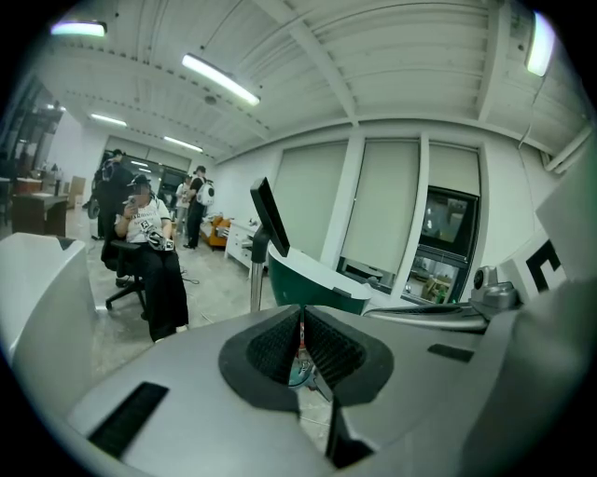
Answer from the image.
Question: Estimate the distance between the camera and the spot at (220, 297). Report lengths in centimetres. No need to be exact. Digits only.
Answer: 139

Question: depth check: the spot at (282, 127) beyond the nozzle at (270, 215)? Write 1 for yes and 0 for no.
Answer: 1

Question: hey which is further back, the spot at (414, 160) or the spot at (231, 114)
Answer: spot at (231, 114)

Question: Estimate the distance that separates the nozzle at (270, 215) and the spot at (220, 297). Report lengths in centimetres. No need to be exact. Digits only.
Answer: 157

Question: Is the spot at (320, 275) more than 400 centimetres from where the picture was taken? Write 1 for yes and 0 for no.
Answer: 0

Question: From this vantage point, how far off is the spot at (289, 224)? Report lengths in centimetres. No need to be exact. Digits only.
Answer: 258

